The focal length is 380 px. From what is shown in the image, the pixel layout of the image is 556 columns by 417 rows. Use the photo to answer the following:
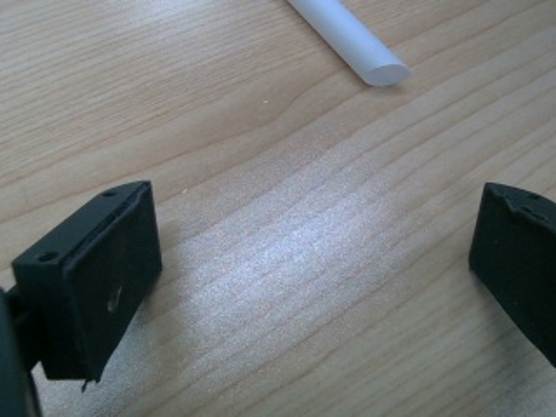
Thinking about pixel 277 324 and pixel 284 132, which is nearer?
pixel 277 324

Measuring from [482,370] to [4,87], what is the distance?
0.17 metres

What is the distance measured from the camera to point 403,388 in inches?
3.47

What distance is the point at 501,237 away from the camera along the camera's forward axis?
7.7 centimetres

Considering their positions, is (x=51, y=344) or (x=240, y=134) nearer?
(x=51, y=344)

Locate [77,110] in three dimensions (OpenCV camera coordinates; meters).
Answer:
(-0.065, -0.032, 0.123)

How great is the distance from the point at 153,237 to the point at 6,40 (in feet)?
0.35

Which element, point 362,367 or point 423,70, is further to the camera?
point 423,70

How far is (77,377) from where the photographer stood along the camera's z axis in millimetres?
67

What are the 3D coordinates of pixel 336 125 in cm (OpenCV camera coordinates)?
(1.9, -2.6, 11.9)

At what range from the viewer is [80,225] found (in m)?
0.07

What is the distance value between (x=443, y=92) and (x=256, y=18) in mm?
73

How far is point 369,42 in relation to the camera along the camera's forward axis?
12.2 cm

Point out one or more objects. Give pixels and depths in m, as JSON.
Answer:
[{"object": "white tube", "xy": [353, 39], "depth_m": 0.124}]

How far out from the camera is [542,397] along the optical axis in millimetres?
86

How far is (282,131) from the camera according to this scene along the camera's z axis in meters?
0.12

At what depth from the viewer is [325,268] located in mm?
101

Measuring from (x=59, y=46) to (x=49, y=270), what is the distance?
0.11m
